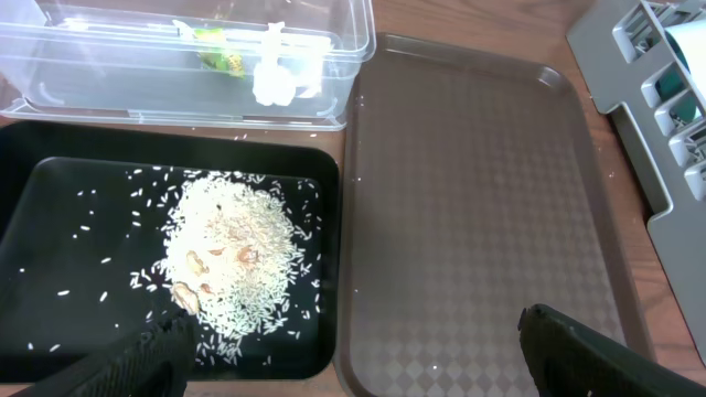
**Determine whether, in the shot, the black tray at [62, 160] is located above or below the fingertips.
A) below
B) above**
B) above

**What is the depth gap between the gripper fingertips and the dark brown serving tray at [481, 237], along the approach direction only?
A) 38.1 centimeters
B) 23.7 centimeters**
B) 23.7 centimeters

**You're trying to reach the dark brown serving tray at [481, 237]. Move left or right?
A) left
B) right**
B) right

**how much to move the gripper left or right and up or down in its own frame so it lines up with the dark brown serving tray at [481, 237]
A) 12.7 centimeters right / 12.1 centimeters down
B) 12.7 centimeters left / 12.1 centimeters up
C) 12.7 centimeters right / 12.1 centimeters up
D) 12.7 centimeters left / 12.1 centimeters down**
A) 12.7 centimeters right / 12.1 centimeters down

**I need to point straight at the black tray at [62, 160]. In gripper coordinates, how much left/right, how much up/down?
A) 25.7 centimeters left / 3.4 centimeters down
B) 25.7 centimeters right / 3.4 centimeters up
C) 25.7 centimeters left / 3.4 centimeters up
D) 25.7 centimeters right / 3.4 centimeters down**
A) 25.7 centimeters left / 3.4 centimeters down

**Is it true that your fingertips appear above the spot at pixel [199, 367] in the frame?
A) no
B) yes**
B) yes

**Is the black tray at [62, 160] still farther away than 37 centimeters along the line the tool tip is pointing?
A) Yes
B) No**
B) No

